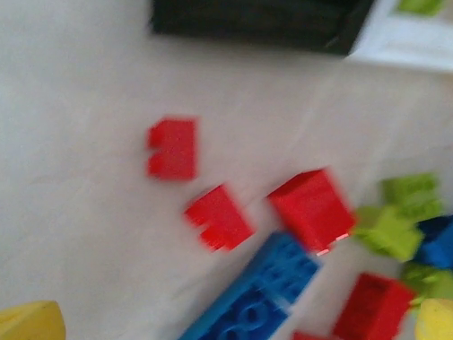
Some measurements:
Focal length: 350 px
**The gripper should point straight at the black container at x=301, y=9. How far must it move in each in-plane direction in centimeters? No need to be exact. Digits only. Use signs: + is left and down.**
[-4, -8]

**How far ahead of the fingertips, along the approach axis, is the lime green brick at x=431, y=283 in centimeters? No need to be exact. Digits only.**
10

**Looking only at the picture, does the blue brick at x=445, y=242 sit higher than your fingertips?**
Yes

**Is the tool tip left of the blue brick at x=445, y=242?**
Yes

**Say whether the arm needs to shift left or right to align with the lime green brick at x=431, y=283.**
right

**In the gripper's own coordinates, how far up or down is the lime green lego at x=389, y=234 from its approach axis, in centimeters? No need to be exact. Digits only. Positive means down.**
5

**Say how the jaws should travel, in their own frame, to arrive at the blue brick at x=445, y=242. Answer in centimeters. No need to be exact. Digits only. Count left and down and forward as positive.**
[-13, 6, 12]

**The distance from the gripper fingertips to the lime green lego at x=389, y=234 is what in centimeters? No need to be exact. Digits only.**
15

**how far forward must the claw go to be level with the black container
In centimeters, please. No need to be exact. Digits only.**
14

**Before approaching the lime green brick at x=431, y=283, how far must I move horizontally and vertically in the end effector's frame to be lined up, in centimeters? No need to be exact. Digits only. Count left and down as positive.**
[-12, 8]

